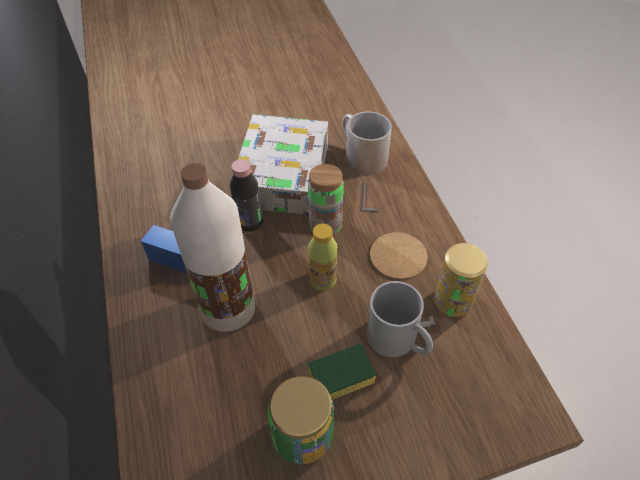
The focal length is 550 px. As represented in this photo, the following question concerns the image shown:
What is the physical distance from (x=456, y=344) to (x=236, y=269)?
37.0 cm

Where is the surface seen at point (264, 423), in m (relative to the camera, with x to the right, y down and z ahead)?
(-0.079, 0.264, 0.806)

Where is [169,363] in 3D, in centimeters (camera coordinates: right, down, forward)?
(-22.9, 18.9, 86.7)

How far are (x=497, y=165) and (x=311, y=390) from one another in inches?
72.18

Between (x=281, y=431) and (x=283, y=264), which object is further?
(x=283, y=264)

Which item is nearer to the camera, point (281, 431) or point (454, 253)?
point (281, 431)

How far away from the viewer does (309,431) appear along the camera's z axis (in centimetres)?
68.9

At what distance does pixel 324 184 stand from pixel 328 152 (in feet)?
0.85

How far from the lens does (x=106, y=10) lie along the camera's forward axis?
1509 mm

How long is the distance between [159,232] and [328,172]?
0.30m

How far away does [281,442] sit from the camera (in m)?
0.72

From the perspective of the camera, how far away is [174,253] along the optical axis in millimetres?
937

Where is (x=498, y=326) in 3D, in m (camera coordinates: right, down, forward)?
(0.295, 0.143, 0.899)

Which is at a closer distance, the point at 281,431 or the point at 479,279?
the point at 281,431

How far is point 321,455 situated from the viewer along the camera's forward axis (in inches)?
30.07

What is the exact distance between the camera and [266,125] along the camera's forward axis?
112.2 cm

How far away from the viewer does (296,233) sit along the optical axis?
3.370 feet

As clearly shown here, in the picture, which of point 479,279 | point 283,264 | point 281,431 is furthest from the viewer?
point 283,264

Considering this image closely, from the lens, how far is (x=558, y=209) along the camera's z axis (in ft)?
7.05

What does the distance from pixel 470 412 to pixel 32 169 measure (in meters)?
0.83

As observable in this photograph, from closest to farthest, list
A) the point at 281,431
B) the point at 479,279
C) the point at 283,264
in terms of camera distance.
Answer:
1. the point at 281,431
2. the point at 479,279
3. the point at 283,264

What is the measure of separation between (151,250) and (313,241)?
0.29 metres

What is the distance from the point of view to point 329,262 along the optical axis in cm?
88.9
